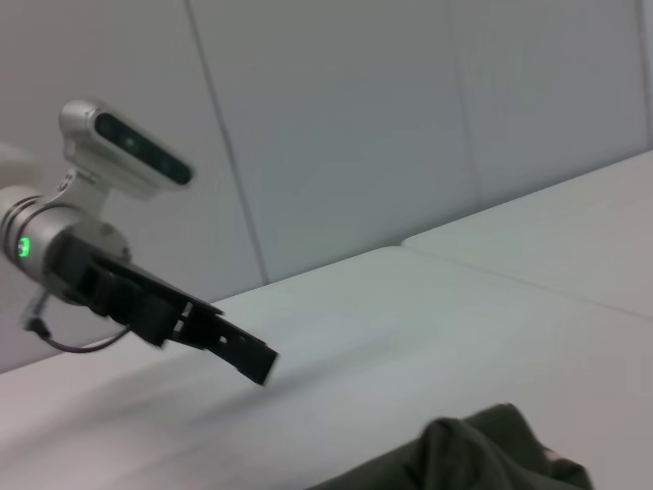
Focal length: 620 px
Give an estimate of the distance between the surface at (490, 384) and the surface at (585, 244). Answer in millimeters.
346

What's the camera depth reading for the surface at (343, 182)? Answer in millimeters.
906

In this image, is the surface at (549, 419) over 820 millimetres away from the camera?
no

